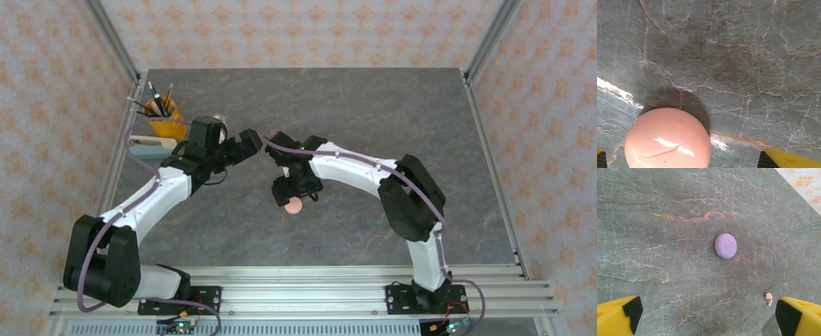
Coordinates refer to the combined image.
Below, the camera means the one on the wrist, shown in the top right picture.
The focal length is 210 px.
If we only count the gripper's forward direction, how far is the closed salmon-pink charging case at 668,148 from the fingertips? 1.6 centimeters
Relative to my fingertips, how far to the side is the closed salmon-pink charging case at 668,148? Left 0.7 centimeters
